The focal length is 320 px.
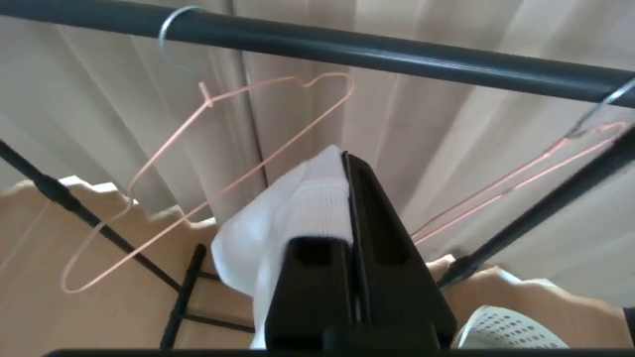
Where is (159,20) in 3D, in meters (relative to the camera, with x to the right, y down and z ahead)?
(-0.113, -0.116, 0.232)

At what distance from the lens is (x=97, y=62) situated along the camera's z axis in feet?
2.151

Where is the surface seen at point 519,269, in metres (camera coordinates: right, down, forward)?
(0.799, 0.349, 1.255)

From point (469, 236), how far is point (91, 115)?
115.8cm

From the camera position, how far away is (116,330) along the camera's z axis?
3.970ft

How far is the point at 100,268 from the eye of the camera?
4.382ft

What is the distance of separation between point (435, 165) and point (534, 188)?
250mm

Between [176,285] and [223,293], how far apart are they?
7.70 inches

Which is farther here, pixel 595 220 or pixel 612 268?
pixel 612 268

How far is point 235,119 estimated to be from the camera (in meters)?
0.692

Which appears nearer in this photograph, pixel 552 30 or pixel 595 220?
pixel 552 30

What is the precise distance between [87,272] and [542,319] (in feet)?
6.139

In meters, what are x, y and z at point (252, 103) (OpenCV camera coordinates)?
(-0.127, -0.155, 0.654)

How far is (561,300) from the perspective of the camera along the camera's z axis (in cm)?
134.0

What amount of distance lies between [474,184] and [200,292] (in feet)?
3.571

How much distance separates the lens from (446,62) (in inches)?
8.35

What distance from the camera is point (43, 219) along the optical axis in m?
1.454

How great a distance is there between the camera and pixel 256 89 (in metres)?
0.632

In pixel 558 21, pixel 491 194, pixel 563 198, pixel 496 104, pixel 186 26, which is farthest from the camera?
pixel 491 194

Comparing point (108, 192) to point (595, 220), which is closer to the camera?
point (595, 220)

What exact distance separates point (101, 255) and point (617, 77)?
5.424 ft

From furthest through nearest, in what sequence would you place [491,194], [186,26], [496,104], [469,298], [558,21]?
[469,298], [491,194], [496,104], [558,21], [186,26]

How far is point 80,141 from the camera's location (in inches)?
39.29
